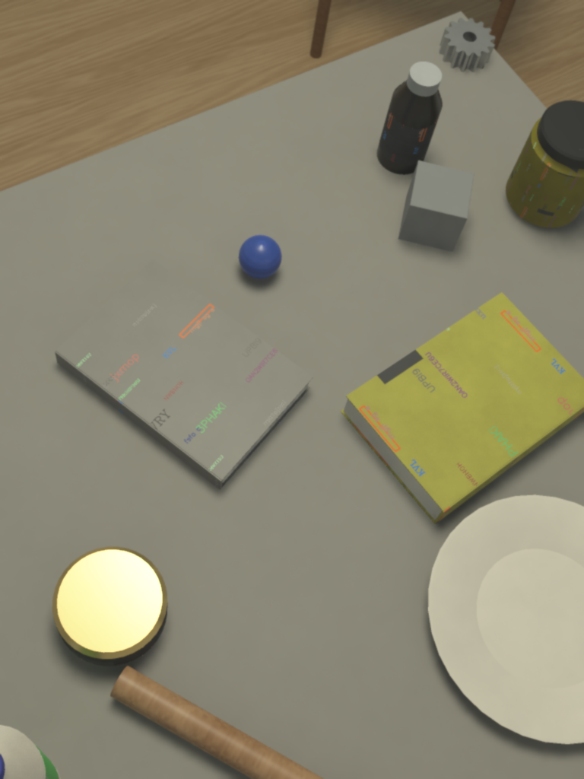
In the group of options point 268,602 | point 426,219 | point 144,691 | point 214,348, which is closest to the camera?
point 144,691

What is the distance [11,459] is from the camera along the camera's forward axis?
0.813 metres

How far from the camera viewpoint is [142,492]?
2.667 ft

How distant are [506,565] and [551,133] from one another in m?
0.392

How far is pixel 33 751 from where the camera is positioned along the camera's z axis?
598 mm

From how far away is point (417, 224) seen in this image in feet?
3.051

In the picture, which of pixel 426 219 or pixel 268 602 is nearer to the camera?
pixel 268 602

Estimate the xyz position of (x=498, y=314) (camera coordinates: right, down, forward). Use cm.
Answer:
(18.7, -6.8, 89.2)

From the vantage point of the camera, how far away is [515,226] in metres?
0.979

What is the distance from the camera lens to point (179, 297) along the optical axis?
87.6 centimetres

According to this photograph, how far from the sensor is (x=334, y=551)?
80.8 centimetres

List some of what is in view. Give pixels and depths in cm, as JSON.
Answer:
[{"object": "can", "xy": [110, 605], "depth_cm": 73.4}, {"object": "bottle", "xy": [411, 119], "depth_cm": 92.3}]

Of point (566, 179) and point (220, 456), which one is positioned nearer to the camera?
point (220, 456)

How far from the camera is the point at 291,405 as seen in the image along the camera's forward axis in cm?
86.2

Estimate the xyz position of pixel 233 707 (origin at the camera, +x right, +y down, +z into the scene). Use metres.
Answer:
(-0.044, 0.240, 0.745)

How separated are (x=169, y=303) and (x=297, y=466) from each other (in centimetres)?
18.4

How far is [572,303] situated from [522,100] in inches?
9.98

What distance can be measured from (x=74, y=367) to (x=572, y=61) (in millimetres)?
1966
